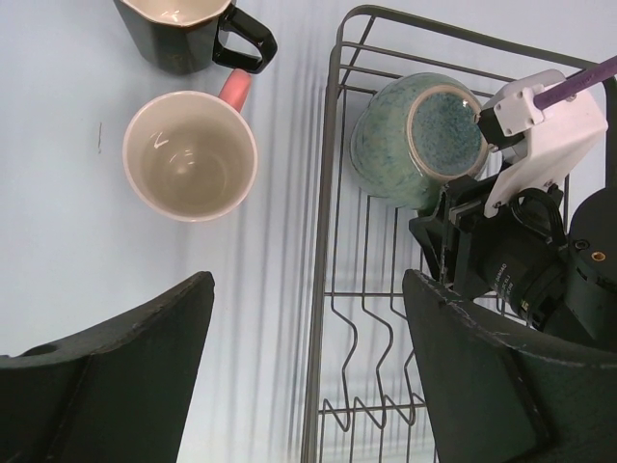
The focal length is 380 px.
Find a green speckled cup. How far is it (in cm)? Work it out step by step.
Position in the image: (395, 145)
Edge pixels: (360, 186), (473, 95)
Apparent span = √((473 − 360)² + (186 − 95)²) = 145 px
Physical span ≈ 10.5 cm
Distance = focal length × physical span / apparent span = 380 × 10.5 / 145 = 27.5 cm
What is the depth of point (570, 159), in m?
0.201
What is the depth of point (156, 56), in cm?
27.8
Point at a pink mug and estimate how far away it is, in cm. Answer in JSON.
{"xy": [190, 158], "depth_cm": 32.2}
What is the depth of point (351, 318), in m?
0.369
